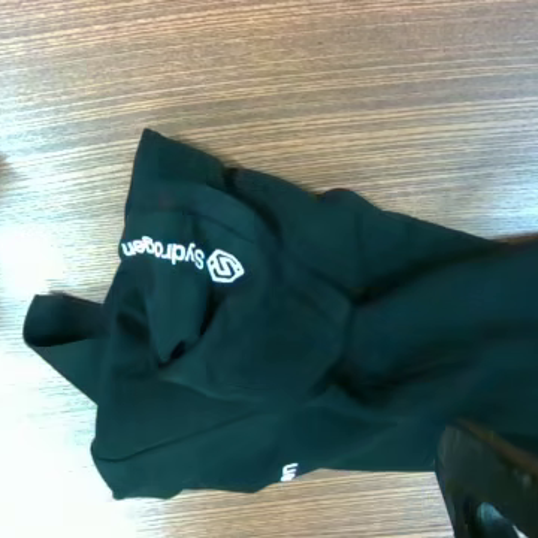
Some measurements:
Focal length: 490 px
Prompt: How far to the left or right of where the gripper is pointing is the fabric @ (314,323)?
(A) 6.3 cm left (B) 6.3 cm right
Response: B

Prompt: What's the distance to the fabric @ (314,323) from the camera position?
(A) 11.8 cm (B) 28.4 cm (C) 44.1 cm (D) 18.3 cm
Response: B

